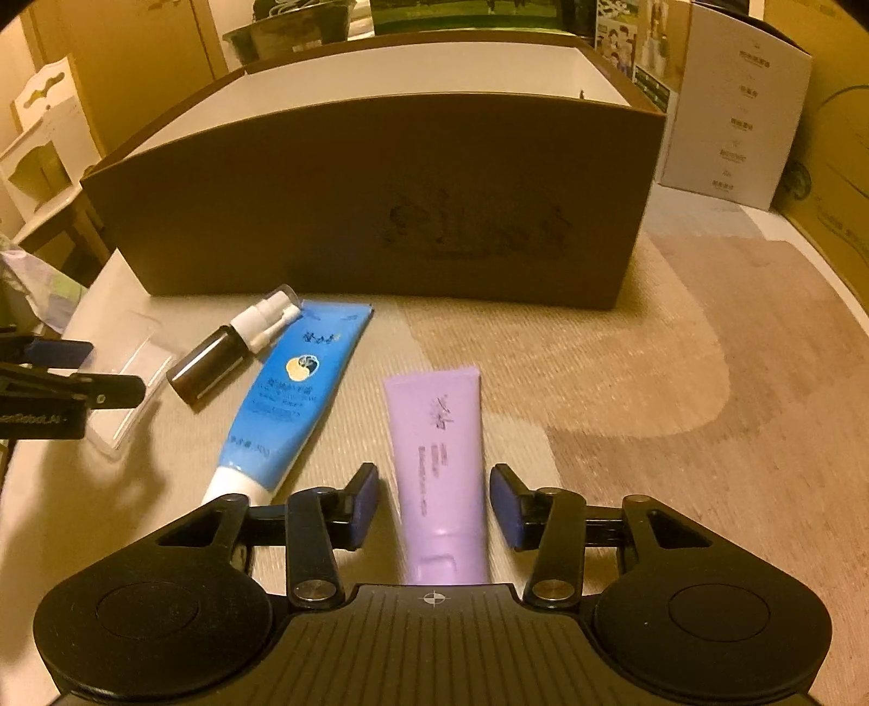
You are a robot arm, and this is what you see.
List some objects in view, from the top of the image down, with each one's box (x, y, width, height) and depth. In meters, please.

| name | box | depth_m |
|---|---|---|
| brown open box | [83, 31, 581, 277] | 0.155 |
| blue tube | [203, 300, 169, 205] | 0.190 |
| clear plastic container | [82, 312, 96, 145] | 0.236 |
| purple tube | [384, 368, 104, 217] | 0.152 |

